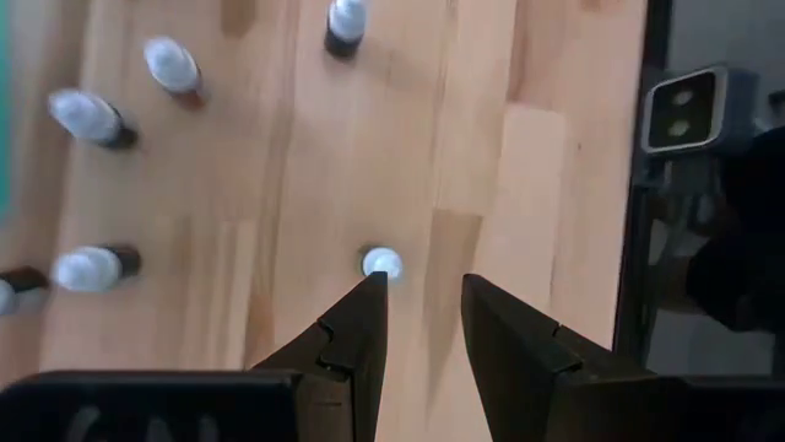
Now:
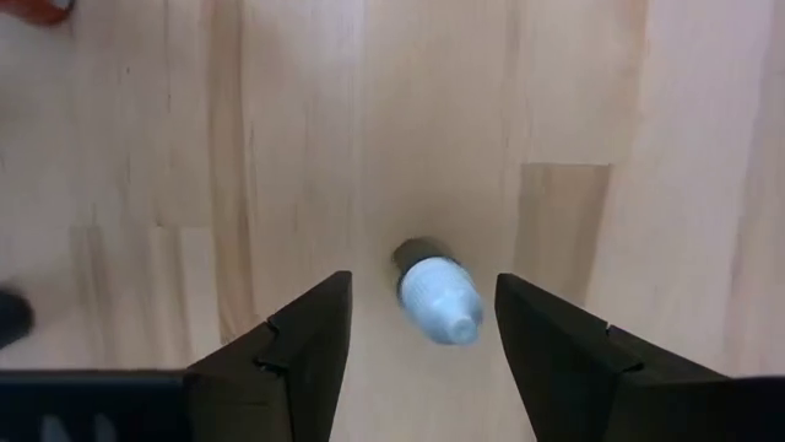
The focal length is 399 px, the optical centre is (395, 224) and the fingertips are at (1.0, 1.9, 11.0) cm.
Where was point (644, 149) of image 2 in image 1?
[501, 209]
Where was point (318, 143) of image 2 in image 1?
[323, 181]
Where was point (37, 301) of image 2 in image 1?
[146, 261]
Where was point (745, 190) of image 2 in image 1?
[555, 237]
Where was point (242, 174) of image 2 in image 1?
[279, 196]
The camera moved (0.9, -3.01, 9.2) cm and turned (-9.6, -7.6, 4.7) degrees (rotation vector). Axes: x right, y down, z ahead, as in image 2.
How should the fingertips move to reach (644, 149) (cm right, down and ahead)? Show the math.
Match in image 1: (501, 209)
Lens distortion: small
Corrected for the turn = (501, 209) rotated by (9.6, 7.6, -4.7) degrees = (559, 127)
Parallax in x = 559 - 644 = -85 px
Pixels from centre = 559 - 395 = 164 px
Depth = (focal length · move right - pixels from centre · move ahead) / parallax = (399 · 0.9 - 164 · 9.2) / (-85) = (359.1 - 1508.8) / (-85) = -1149.7 / (-85) = 13.5 cm
Right of the camera = (x - centre x) · depth / focal length = (644 - 395) · 13.5 / 399 = 8.4 cm
Down from the camera = (y - centre y) · depth / focal length = (149 - 224) · 13.5 / 399 = -2.5 cm
From the fingertips = (right, down, depth) - fingertips = (8.4, -2.5, 13.5) - (1.0, 1.9, 11.0) = (7.4, -4.4, 2.5) cm
Would the fingertips close on that exact spot? no
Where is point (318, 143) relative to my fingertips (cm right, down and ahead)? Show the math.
Match in image 1: (323, 181)
Lens distortion: small
Corrected for the turn = (323, 181) rotated by (9.6, 7.6, -4.7) degrees = (369, 117)
Parallax in x = 369 - 318 = 51 px
Pixels from centre = 369 - 395 = -26 px
Depth = (focal length · move right - pixels from centre · move ahead) / parallax = (399 · 0.9 - (-26) · 9.2) / 51 = (359.1 - (-239.2)) / 51 = 598.3 / 51 = 11.7 cm
Right of the camera = (x - centre x) · depth / focal length = (318 - 395) · 11.7 / 399 = -2.3 cm
Down from the camera = (y - centre y) · depth / focal length = (143 - 224) · 11.7 / 399 = -2.4 cm
From the fingertips = (right, down, depth) - fingertips = (-2.3, -2.4, 11.7) - (1.0, 1.9, 11.0) = (-3.3, -4.3, 0.7) cm
Would the fingertips close on that exact spot? no
